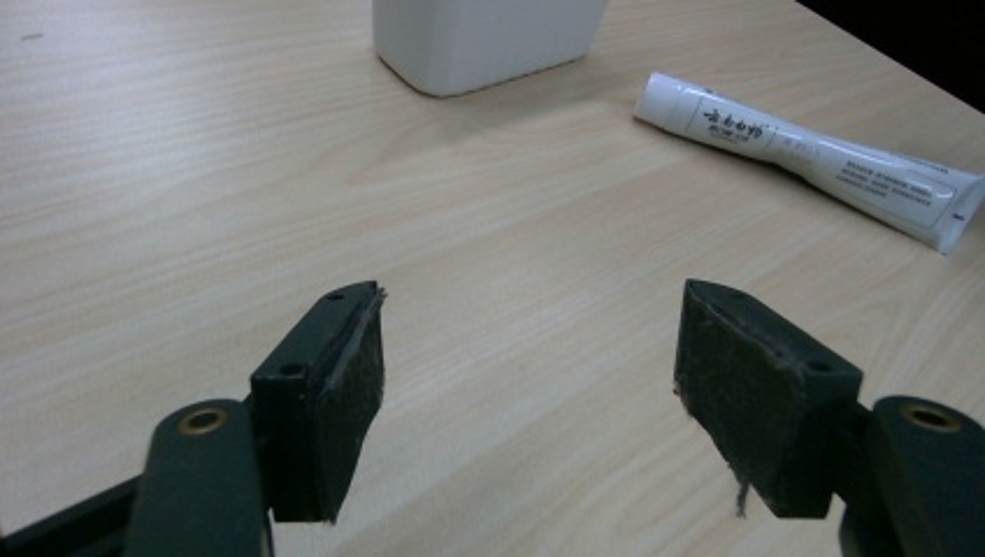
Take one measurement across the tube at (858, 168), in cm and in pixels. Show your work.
True span ~ 19.5 cm
Endpoints: (652, 76), (970, 218)
Span in pixels = sqrt((970 - 652)**2 + (218 - 76)**2) = 348 px
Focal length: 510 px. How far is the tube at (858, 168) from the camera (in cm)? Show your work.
Distance = focal length * true span / span in pixels = 510 * 19.5 / 348 = 28.6 cm
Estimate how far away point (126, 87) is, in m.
0.235
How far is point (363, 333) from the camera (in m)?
0.086
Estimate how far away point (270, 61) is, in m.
0.270
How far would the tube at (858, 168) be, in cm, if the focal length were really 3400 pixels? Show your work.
Distance = focal length * true span / span in pixels = 3400 * 19.5 / 348 = 190.5 cm
